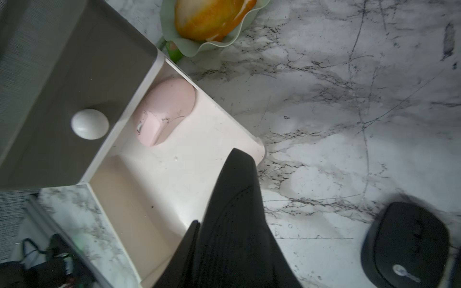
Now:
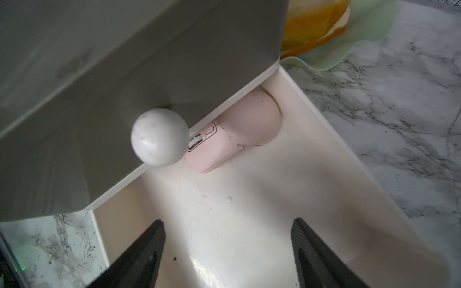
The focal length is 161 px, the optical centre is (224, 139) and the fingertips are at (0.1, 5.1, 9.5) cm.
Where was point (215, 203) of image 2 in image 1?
[168, 164]
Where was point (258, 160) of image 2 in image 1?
[188, 127]
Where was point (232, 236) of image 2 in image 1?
[182, 182]
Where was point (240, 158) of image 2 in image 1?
[177, 129]
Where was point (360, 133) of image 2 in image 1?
[281, 83]
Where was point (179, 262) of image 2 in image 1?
[156, 208]
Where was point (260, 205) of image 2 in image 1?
[195, 157]
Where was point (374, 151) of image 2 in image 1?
[294, 94]
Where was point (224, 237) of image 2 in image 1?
[178, 185]
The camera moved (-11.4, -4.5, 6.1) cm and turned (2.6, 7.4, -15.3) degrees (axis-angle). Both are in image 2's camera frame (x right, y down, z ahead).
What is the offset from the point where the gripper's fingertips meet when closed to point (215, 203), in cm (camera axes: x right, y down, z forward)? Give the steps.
In image 1: (168, 164)
Lens distortion: small
Corrected for the turn = (168, 164) rotated by (-2.6, -7.4, 15.3) degrees = (137, 154)
Parallax in x = 137 - 215 = -78 px
Pixels from centre = 137 - 224 = -87 px
Depth = (focal length · move right - pixels from centre · move ahead) / parallax = (161 · (-11.4) - (-87) · 6.1) / (-78) = (-1835.4 - (-530.7)) / (-78) = -1304.7 / (-78) = 16.7 cm
Right of the camera ≈ -1.0 cm
Down from the camera ≈ 6.2 cm
From the fingertips = (right, down, depth) - fingertips = (-1.0, 6.2, 16.7) - (0.1, 5.1, 9.5) = (-1.1, 1.1, 7.2) cm
Between the fingers? no
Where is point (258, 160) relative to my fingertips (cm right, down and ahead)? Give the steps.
In image 1: (188, 127)
Lens distortion: small
Corrected for the turn = (188, 127) rotated by (-2.6, -7.4, 15.3) degrees = (170, 122)
Parallax in x = 170 - 258 = -88 px
Pixels from centre = 170 - 224 = -54 px
Depth = (focal length · move right - pixels from centre · move ahead) / parallax = (161 · (-11.4) - (-54) · 6.1) / (-88) = (-1835.4 - (-329.4)) / (-88) = -1506 / (-88) = 17.1 cm
Right of the camera ≈ 3.7 cm
Down from the camera ≈ 2.1 cm
From the fingertips = (right, down, depth) - fingertips = (3.7, 2.1, 17.1) - (0.1, 5.1, 9.5) = (3.6, -3.0, 7.6) cm
Between the fingers? no
